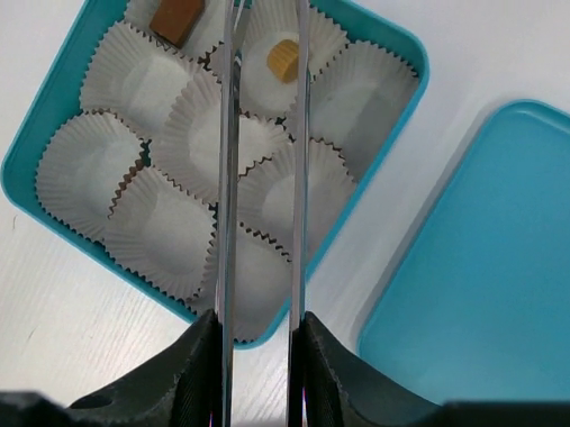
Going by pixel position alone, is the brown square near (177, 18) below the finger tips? nope
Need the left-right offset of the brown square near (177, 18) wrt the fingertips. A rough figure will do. left 54mm
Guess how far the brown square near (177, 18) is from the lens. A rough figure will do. 273mm
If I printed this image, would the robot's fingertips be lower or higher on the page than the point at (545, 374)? higher
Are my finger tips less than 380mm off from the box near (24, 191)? yep
